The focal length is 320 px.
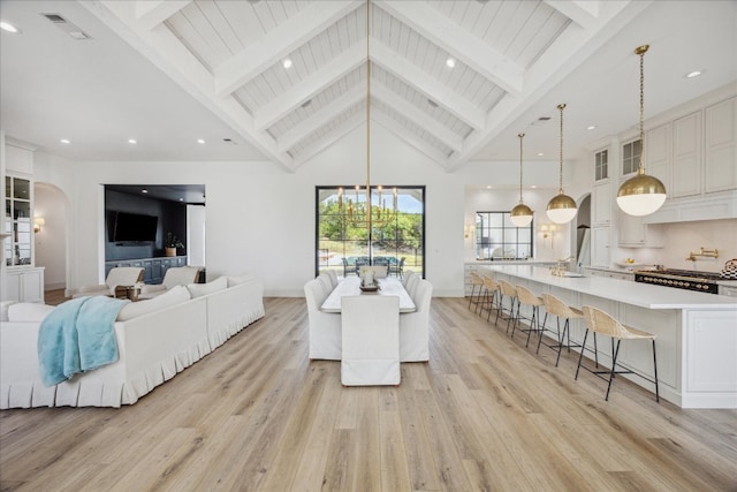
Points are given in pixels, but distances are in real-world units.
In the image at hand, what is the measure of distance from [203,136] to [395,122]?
389cm

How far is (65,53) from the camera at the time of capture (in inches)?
119

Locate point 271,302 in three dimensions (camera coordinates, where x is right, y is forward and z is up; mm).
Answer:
(-2061, 6820, -1195)

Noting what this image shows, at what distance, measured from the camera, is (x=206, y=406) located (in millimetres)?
2551

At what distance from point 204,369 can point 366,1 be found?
4.53 metres

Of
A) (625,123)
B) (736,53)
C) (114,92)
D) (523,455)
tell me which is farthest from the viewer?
(625,123)

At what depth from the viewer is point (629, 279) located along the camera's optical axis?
5.04 m

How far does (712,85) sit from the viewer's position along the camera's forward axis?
3.62 meters

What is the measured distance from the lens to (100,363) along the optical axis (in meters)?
2.44

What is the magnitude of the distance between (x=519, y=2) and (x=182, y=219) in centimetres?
1117

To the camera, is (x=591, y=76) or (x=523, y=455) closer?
(x=523, y=455)

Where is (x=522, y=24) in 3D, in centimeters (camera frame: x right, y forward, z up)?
(152, 318, 218)

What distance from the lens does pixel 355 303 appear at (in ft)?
9.52

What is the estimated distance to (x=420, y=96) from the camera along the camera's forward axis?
5652 millimetres

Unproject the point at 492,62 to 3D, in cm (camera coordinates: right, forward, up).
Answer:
(140, 365, 207)

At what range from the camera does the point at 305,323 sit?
511 centimetres

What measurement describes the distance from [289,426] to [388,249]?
5.76 metres

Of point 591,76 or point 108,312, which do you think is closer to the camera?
point 108,312

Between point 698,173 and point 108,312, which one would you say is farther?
point 698,173

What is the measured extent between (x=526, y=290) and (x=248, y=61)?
4353 millimetres

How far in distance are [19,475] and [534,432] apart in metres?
3.08

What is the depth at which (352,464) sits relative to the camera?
73.4 inches

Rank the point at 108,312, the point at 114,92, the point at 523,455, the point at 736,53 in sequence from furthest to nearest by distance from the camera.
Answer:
the point at 114,92, the point at 736,53, the point at 108,312, the point at 523,455
